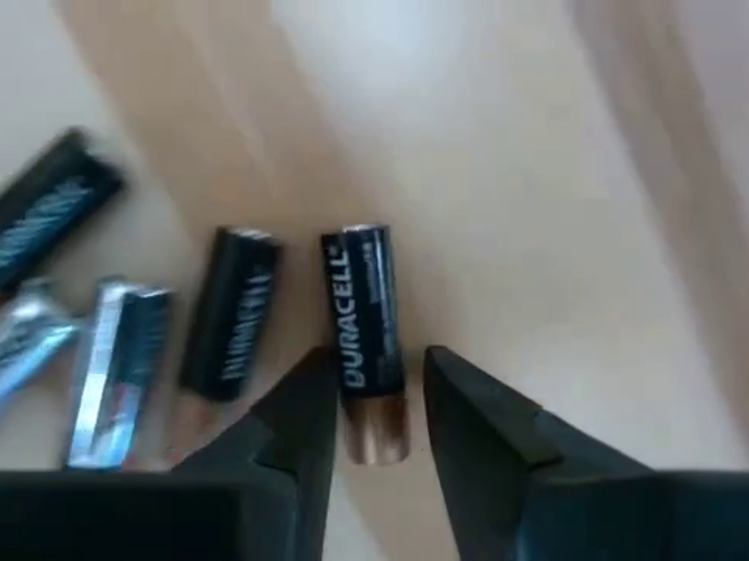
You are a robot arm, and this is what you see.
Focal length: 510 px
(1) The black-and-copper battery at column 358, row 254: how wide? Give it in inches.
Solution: About 0.5 inches, judging by the image.
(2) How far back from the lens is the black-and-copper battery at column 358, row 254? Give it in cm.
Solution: 9.6 centimetres.
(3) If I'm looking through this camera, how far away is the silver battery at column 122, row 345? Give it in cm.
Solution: 9.6 centimetres, roughly.
